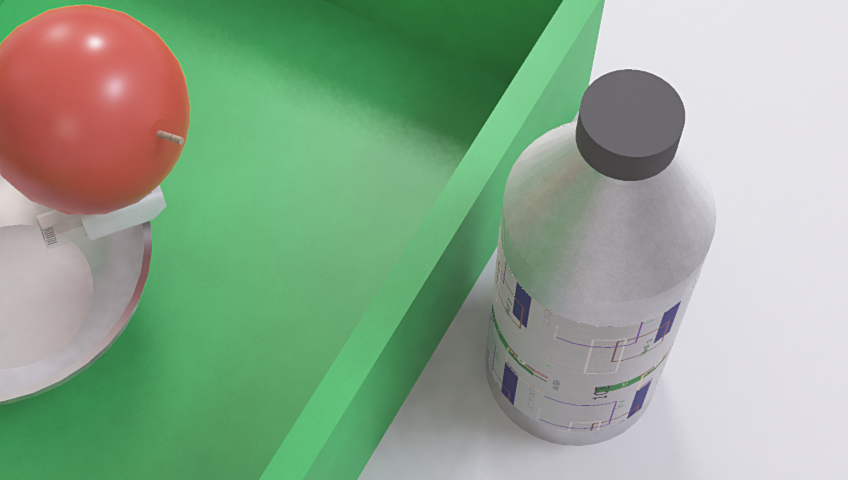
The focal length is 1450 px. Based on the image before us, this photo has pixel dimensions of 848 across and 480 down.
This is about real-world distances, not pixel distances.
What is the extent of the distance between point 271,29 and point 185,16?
0.039 metres

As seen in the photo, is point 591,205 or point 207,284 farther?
point 207,284

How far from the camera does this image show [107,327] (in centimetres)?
54.9

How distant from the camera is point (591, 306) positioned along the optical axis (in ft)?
1.462

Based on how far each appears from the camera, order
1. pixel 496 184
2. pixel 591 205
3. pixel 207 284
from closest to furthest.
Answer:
pixel 591 205, pixel 496 184, pixel 207 284

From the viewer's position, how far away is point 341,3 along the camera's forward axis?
0.640 m

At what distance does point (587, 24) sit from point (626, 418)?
0.494ft

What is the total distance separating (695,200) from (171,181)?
0.803ft

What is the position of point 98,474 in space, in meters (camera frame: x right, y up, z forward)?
(-0.121, -0.087, 0.537)

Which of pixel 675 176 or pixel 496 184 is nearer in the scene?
pixel 675 176

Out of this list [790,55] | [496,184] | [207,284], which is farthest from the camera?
[790,55]

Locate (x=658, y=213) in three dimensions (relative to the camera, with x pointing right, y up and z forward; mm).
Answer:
(69, 8, 428)

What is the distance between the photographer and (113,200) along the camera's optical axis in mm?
501

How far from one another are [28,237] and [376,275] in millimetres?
140

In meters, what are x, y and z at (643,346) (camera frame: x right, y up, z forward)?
(0.072, -0.035, 0.476)

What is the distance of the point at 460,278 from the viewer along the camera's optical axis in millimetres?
549

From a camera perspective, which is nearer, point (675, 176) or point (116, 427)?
point (675, 176)

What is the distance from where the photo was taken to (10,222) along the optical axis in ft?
1.913

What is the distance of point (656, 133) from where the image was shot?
0.407 metres

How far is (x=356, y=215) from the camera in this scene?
1.942 feet

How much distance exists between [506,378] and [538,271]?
9.2cm

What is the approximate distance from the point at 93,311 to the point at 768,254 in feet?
0.888

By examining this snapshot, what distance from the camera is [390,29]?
2.088ft
